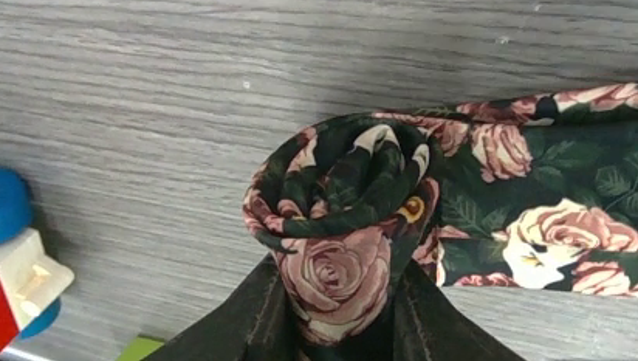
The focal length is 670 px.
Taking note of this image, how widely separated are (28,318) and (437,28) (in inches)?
6.86

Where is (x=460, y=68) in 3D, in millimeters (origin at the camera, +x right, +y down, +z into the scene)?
(30, -24, 141)

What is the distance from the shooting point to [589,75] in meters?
0.130

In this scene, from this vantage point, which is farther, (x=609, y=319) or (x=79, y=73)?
(x=79, y=73)

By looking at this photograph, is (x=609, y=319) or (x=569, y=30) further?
(x=609, y=319)

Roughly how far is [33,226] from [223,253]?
0.264ft

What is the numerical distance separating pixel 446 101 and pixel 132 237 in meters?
0.123

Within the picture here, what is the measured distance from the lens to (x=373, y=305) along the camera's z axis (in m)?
0.117

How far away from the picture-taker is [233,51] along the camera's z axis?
0.534 feet

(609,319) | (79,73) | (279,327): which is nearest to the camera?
(279,327)

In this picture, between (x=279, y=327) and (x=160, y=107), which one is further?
(x=160, y=107)

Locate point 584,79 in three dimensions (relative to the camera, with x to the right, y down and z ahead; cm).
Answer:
(5.3, -2.0, 13.1)

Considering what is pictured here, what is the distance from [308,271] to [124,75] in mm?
95

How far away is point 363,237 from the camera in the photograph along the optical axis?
0.368ft

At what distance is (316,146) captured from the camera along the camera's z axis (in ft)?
0.473

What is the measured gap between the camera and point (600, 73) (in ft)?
0.424

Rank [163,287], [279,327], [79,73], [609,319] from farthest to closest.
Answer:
[163,287], [79,73], [609,319], [279,327]

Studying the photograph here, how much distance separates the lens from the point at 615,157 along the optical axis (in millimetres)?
127

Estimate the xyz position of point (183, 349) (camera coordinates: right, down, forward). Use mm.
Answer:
(-19, 23, 93)

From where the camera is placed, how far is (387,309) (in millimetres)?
120

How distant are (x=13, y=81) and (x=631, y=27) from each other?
0.551 feet

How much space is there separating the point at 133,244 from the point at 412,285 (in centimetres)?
13.1

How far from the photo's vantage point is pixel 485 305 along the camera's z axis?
0.586ft
